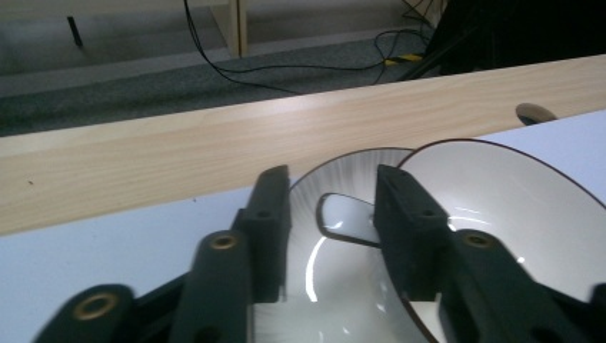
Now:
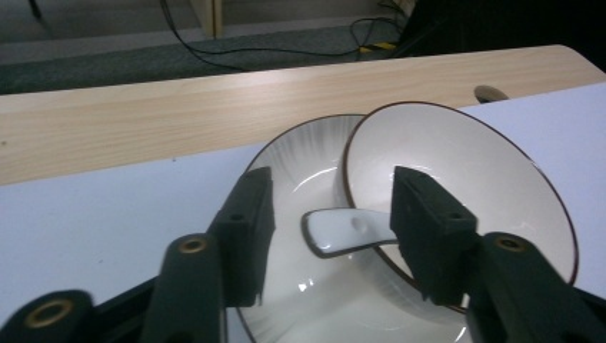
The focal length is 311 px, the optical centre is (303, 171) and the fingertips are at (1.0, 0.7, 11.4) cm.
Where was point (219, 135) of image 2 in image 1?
[242, 168]
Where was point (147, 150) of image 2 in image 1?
[169, 187]
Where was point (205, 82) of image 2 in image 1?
[228, 111]
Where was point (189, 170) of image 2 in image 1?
[210, 212]
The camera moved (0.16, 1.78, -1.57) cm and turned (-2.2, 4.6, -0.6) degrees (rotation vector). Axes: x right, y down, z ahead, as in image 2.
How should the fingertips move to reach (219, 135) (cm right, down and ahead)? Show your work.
Match in image 1: (242, 168)
Lens distortion: small
Without the rotation = (242, 168) rotated by (2.2, -4.6, 0.6) degrees = (216, 155)
Disparity in y = 155 - 135 = 20 px
Pixels from centre = 155 - 171 = -16 px
Depth = (focal length · move down - pixels from centre · move ahead) / disparity = (311 · 1.78 - (-16) · (-1.57)) / 20 = (553.58 - 25.12) / 20 = 528.46 / 20 = 26.4 cm
Right of the camera = (x - centre x) · depth / focal length = (219 - 303) · 26.4 / 311 = -7.1 cm
Down from the camera = (y - centre y) · depth / focal length = (135 - 171) · 26.4 / 311 = -3.1 cm
Offset = (right, down, depth) - fingertips = (-7.1, -3.1, 26.4) - (1.0, 0.7, 11.4) = (-8.1, -3.8, 15.0) cm
Would closing now pinch that exact spot? no
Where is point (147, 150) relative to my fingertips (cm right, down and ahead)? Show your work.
Match in image 1: (169, 187)
Lens distortion: small
Without the rotation = (169, 187) rotated by (2.2, -4.6, 0.6) degrees = (138, 174)
Disparity in y = 174 - 150 = 24 px
Pixels from centre = 174 - 171 = 3 px
Depth = (focal length · move down - pixels from centre · move ahead) / disparity = (311 · 1.78 - 3 · (-1.57)) / 24 = (553.58 - (-4.71)) / 24 = 558.29 / 24 = 23.3 cm
Right of the camera = (x - centre x) · depth / focal length = (147 - 303) · 23.3 / 311 = -11.7 cm
Down from the camera = (y - centre y) · depth / focal length = (150 - 171) · 23.3 / 311 = -1.6 cm
Offset = (right, down, depth) - fingertips = (-11.7, -1.6, 23.3) - (1.0, 0.7, 11.4) = (-12.7, -2.3, 11.9) cm
Would closing now pinch that exact spot? no
